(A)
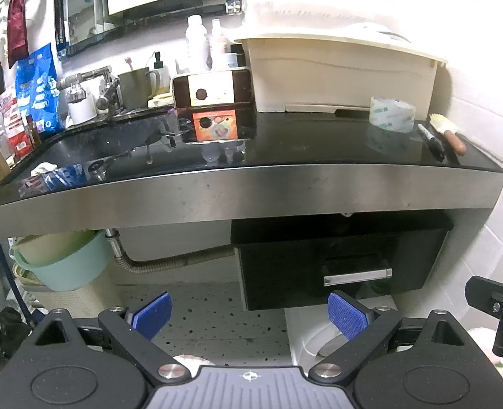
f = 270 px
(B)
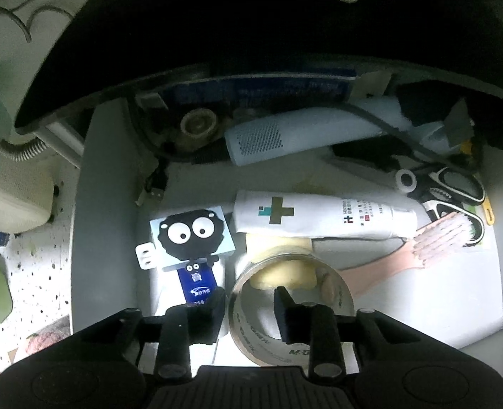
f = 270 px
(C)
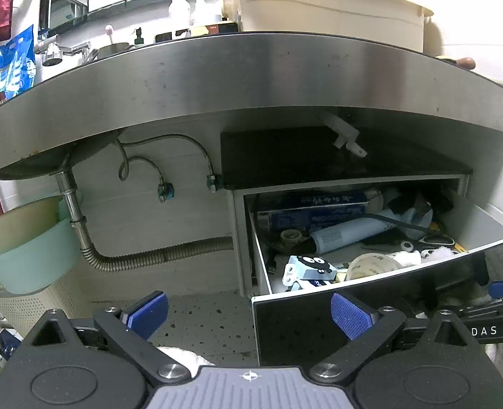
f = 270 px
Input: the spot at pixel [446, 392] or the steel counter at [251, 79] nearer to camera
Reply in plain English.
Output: In the comparison between the spot at pixel [446, 392] and the steel counter at [251, 79], the closer to the camera is the spot at pixel [446, 392].
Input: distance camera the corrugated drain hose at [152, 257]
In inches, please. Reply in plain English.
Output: The corrugated drain hose at [152, 257] lies at roughly 24.6 inches from the camera.
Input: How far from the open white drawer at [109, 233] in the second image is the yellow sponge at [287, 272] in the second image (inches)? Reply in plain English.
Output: A straight line from the yellow sponge at [287, 272] in the second image to the open white drawer at [109, 233] in the second image would be 5.7 inches long.
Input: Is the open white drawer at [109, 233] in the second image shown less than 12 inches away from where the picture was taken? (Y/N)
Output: Y
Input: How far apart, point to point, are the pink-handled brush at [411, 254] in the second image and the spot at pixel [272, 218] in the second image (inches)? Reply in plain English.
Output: The estimated distance from the spot at pixel [272, 218] in the second image to the pink-handled brush at [411, 254] in the second image is 5.2 inches.
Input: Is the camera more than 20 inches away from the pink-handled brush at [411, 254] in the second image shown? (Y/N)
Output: N
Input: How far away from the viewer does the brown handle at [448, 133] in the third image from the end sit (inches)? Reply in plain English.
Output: The camera depth at the brown handle at [448, 133] in the third image from the end is 13.7 inches.
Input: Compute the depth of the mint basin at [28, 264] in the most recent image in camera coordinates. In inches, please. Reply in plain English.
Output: From the lens, the mint basin at [28, 264] in the most recent image is about 17.0 inches away.
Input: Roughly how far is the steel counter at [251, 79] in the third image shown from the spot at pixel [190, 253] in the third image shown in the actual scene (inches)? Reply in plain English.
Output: Going straight from the steel counter at [251, 79] in the third image shown to the spot at pixel [190, 253] in the third image shown covers 21.1 inches.
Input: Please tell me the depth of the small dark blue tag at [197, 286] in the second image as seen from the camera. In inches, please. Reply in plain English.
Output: The estimated depth of the small dark blue tag at [197, 286] in the second image from the camera is 7.2 inches.
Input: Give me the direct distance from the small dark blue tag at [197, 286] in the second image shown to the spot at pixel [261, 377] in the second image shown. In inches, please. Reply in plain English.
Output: The real-world distance between the small dark blue tag at [197, 286] in the second image shown and the spot at pixel [261, 377] in the second image shown is approximately 5.3 inches.
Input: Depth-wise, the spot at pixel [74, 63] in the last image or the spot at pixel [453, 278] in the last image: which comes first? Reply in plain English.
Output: Looking at the spot at pixel [74, 63] in the last image and the spot at pixel [453, 278] in the last image, the camera sits closer to the spot at pixel [453, 278] in the last image.
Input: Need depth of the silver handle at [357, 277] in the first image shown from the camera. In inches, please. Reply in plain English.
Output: Looking through the camera, the silver handle at [357, 277] in the first image shown is about 18.0 inches away.
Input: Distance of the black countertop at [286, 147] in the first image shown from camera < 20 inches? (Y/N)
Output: Y
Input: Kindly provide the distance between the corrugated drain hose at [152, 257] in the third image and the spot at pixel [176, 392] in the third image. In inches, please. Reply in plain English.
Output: As the crow flies, the corrugated drain hose at [152, 257] in the third image to the spot at pixel [176, 392] in the third image is 24.6 inches.
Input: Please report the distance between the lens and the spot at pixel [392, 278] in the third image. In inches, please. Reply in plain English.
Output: The camera is separated from the spot at pixel [392, 278] in the third image by 6.6 inches.
